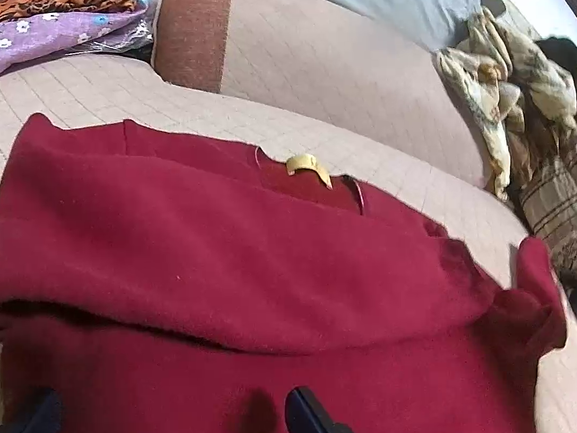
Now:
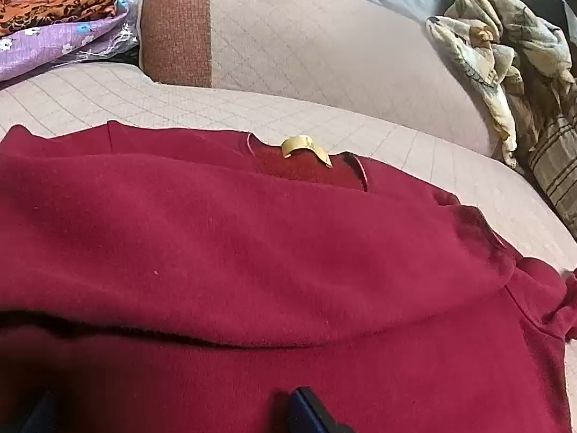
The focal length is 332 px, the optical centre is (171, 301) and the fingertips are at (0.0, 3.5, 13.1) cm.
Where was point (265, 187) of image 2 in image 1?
[270, 202]
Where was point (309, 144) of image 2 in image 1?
[313, 165]
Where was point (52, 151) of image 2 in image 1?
[70, 144]
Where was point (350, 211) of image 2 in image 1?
[346, 233]
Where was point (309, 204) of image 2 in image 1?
[310, 223]
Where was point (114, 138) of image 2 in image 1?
[129, 137]
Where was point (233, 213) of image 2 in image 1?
[241, 224]
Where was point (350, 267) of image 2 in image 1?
[344, 285]
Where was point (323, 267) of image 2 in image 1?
[320, 283]
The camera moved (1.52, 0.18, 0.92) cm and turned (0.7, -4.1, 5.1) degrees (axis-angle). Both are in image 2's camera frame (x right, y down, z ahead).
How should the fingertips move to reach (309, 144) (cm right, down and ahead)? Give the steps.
Same point in image 1: (313, 165)
Lens distortion: too large to triangulate
Depth by eye ≈ 22.1 cm
Right of the camera ≈ 10.7 cm
Down from the camera ≈ -12.2 cm
Offset = (right, down, depth) - fingertips = (10.7, -12.2, 22.1) - (0.0, 3.5, 13.1) = (10.7, -15.7, 9.0) cm
Would closing now pinch that exact spot? no
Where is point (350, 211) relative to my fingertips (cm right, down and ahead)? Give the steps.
Same point in image 1: (346, 233)
Lens distortion: large, but it mostly cancels out here
With the camera's turn undone = (346, 233) rotated by (-0.7, 4.1, -5.1) degrees = (370, 218)
Disparity in x = 370 - 350 = 20 px
Pixels from centre = 370 - 171 = 199 px
Depth = (focal length · move right - pixels from centre · move ahead) / disparity = (332 · 1.52 - 199 · 0.92) / 20 = (504.64 - 183.08) / 20 = 321.56 / 20 = 16.1 cm
Right of the camera ≈ 10.0 cm
Down from the camera ≈ -5.0 cm
Offset = (right, down, depth) - fingertips = (10.0, -5.0, 16.1) - (0.0, 3.5, 13.1) = (10.0, -8.5, 3.0) cm
Would closing now pinch that exact spot? no
